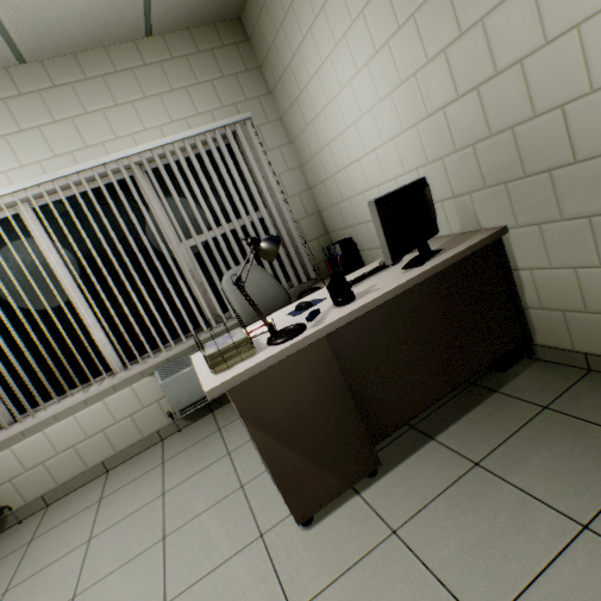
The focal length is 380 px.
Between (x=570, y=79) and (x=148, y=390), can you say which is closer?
(x=570, y=79)

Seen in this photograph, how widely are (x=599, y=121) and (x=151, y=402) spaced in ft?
12.3

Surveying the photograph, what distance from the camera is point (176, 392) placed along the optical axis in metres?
3.56

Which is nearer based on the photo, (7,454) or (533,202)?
(533,202)

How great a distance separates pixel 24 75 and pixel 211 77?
1.47 m

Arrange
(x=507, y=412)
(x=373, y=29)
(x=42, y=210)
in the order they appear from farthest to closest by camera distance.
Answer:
(x=42, y=210)
(x=373, y=29)
(x=507, y=412)

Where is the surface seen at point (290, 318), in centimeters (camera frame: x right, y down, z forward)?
(-5, 10, 215)

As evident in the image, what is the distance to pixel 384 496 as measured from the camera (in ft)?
5.88

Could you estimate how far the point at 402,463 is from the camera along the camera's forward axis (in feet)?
6.39

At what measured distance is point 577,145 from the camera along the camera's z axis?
5.18 feet

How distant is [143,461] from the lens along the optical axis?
339cm

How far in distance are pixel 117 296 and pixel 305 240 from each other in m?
1.86

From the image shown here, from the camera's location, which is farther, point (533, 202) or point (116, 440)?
point (116, 440)

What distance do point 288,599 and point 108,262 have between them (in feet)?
10.2

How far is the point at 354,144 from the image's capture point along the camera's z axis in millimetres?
3019

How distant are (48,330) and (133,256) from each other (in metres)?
0.96

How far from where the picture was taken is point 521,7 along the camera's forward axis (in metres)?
1.55

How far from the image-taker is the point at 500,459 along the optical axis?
5.54 ft

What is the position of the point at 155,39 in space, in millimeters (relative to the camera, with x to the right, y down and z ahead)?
(-1272, -2304, 3497)

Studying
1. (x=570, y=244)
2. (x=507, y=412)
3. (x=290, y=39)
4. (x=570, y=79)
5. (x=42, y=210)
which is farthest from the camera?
(x=42, y=210)

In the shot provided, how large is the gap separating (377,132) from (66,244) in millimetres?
2816

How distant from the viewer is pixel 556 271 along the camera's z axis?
1924 millimetres

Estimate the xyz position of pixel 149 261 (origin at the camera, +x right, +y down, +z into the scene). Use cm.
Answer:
(-142, -37, 372)
